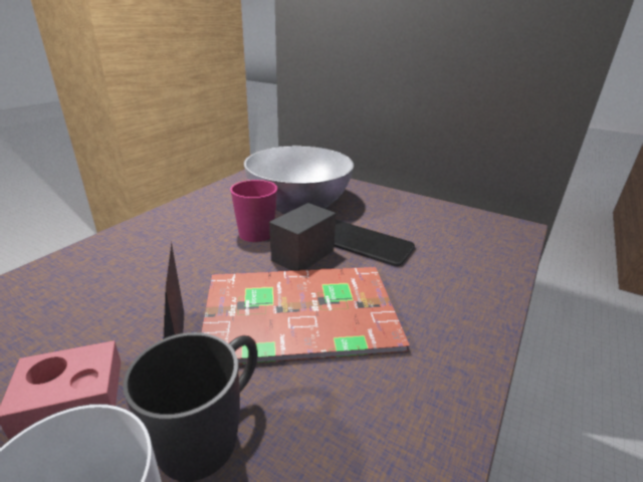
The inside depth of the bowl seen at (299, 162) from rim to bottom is 3.2 inches.
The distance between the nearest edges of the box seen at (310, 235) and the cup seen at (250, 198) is 1.7 inches.
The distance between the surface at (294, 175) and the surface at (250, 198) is 10.2 inches.
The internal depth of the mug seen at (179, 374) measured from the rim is 3.4 inches.
